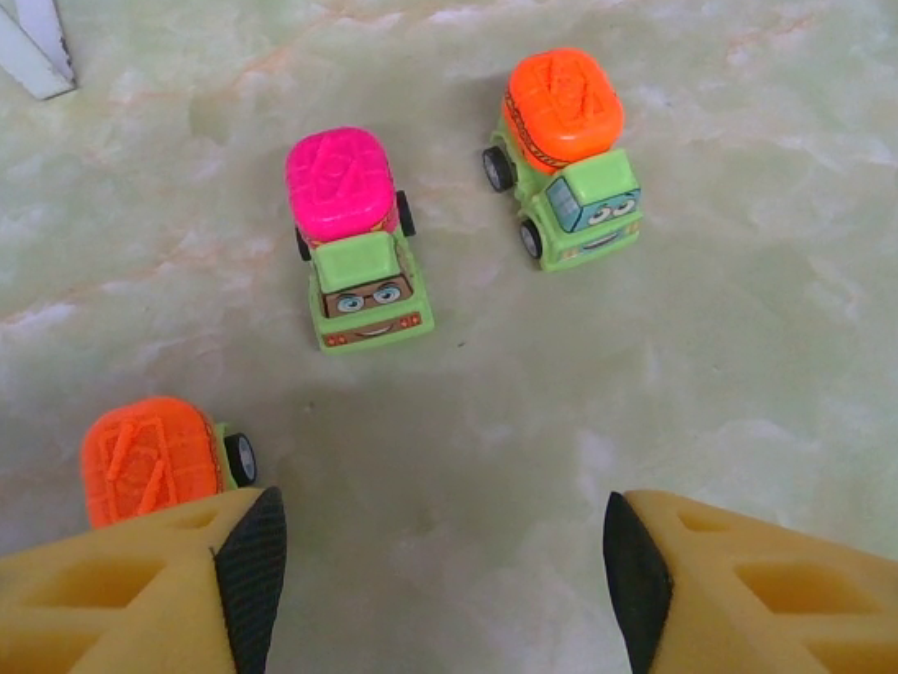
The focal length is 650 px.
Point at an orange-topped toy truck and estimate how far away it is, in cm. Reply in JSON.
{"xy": [156, 453], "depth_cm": 13.0}
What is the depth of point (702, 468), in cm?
16.2
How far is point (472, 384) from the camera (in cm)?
17.0
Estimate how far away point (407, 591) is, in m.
0.154
